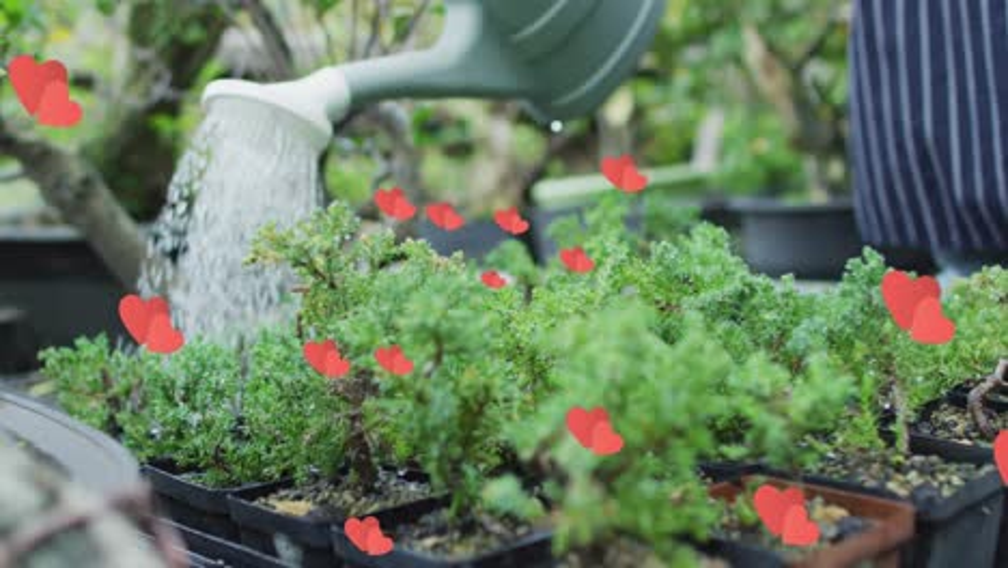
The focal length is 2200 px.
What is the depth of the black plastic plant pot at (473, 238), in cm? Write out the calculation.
Opposite edges: (427, 241), (518, 238)
Real size: about 8.9 cm
Size in pixels = sqrt((518 - 427)^2 + (241 - 238)^2) = 91 px
Depth = focal length * real size / size in pixels = 2200 * 8.9 / 91 = 215.2 cm
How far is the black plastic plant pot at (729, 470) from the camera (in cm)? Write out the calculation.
Opposite edges: (700, 470), (758, 469)
Real size: about 3.7 cm
Size in pixels = sqrt((758 - 700)^2 + (470 - 469)^2) = 58 px
Depth = focal length * real size / size in pixels = 2200 * 3.7 / 58 = 140.3 cm
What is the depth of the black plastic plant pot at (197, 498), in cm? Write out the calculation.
Opposite edges: (143, 466), (236, 491)
Real size: about 6.3 cm
Size in pixels = sqrt((236 - 143)^2 + (491 - 466)^2) = 96 px
Depth = focal length * real size / size in pixels = 2200 * 6.3 / 96 = 144.4 cm
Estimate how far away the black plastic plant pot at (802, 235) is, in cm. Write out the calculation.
Opposite edges: (738, 242), (862, 245)
Real size: about 16.7 cm
Size in pixels = sqrt((862 - 738)^2 + (245 - 242)^2) = 124 px
Depth = focal length * real size / size in pixels = 2200 * 16.7 / 124 = 296.3 cm
